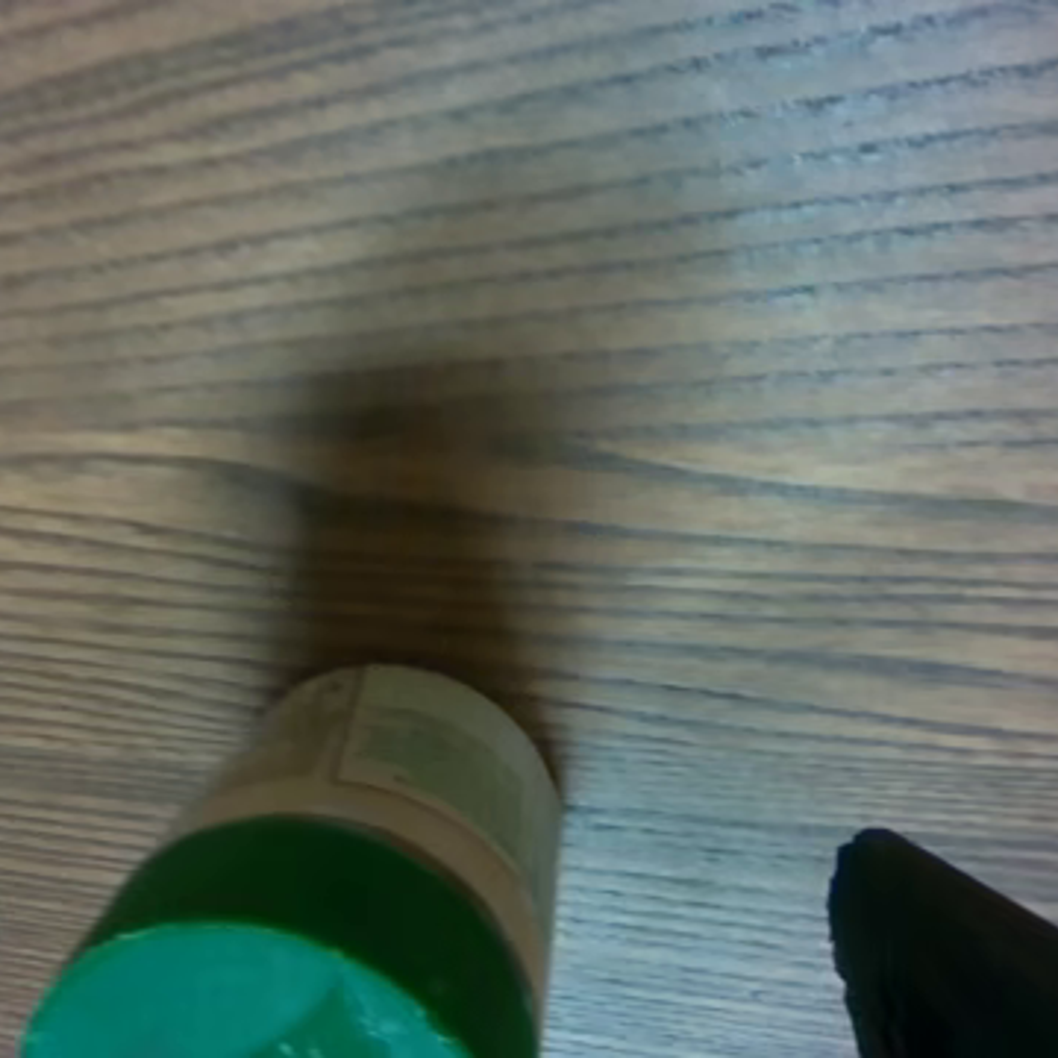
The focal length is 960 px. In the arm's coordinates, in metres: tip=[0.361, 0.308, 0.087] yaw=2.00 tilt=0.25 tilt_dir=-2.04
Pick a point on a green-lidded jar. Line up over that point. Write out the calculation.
Green-lidded jar: pixel (324, 930)
Spot straight below the gripper: (509, 597)
Gap right in the picture ≈ -0.014 m
Gap up in the picture ≈ -0.016 m
Picture right, in the arm's axes = (cos(yaw), sin(yaw)) = (cos(2.00), sin(2.00)) = (-0.416, 0.909)
Picture up, in the arm's axes = (-sin(yaw), cos(yaw)) = (-0.909, -0.416)
Move = gap right × picture right + gap up × picture up = -0.014 × (-0.416, 0.909) + (-0.016) × (-0.909, -0.416) = (0.020, -0.006) m
Goal = tip + move = (0.361, 0.308) + (0.020, -0.006) = (0.381, 0.302) m
Length of the move = √(0.020² + (-0.006)²) = 0.021 m
Lined up to begin with (within 0.02 m)? 0.021 ≥ 0.02, so no
